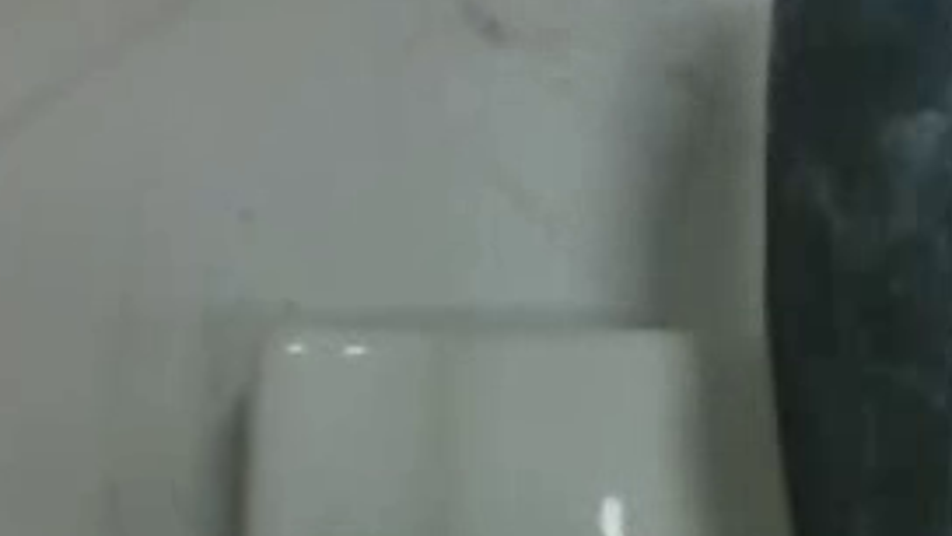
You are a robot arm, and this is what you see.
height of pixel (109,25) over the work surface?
~0.0cm
